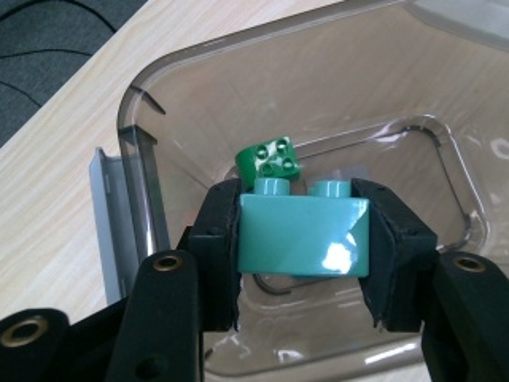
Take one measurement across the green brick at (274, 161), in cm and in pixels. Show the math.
True size ≈ 4.8 cm
Edges: (237, 171), (296, 156)
Size in the image = √((296 - 237)² + (171 - 156)²) = 61 px
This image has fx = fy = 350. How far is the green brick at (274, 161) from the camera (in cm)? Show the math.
Depth = focal length × true size / size in the image = 350 × 4.8 / 61 = 27.5 cm
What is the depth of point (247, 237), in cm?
9.2
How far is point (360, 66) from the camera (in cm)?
21.9
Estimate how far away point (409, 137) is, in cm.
28.4
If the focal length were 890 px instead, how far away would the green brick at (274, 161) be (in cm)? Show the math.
Depth = focal length × true size / size in the image = 890 × 4.8 / 61 = 70.0 cm
